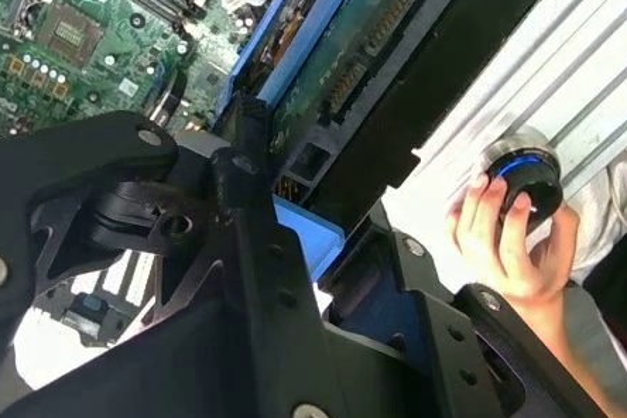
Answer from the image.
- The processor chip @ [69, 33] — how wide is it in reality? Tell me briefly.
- Close to 0.04 metres.
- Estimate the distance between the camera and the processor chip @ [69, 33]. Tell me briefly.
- 0.42 metres, roughly.
